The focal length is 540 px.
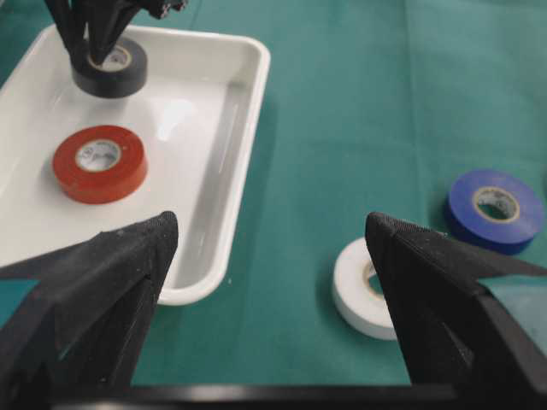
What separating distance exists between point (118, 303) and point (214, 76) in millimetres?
422

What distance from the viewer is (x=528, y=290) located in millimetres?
95

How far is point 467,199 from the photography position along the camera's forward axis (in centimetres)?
42.9

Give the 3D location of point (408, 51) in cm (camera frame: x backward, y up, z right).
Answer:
(-58.1, 16.0, 15.3)

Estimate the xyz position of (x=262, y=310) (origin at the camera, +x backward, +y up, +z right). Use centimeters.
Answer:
(-38.0, -7.7, -0.1)

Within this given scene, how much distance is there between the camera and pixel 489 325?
88 mm

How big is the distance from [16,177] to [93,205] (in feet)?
0.243

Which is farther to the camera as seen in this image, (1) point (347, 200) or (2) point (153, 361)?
(1) point (347, 200)

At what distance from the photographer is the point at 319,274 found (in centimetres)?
40.0

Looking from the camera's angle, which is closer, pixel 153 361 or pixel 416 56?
pixel 153 361

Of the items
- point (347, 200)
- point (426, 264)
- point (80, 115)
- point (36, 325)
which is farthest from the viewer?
point (80, 115)

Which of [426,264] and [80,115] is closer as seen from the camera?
[426,264]

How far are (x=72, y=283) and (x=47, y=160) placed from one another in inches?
15.49

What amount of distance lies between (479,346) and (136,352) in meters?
0.083

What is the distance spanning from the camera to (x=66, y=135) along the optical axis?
483mm

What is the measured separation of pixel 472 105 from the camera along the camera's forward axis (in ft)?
1.735

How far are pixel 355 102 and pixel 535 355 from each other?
454 mm

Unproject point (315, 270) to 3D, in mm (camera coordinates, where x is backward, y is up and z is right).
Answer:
(-402, -52, 38)

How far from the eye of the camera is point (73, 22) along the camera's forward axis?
0.417 meters

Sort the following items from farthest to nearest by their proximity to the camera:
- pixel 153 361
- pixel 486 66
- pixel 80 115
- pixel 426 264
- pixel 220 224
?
pixel 486 66 → pixel 80 115 → pixel 220 224 → pixel 153 361 → pixel 426 264

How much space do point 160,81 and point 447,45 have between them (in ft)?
1.021

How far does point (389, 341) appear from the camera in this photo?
36.7 centimetres

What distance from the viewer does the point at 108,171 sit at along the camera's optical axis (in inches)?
16.96
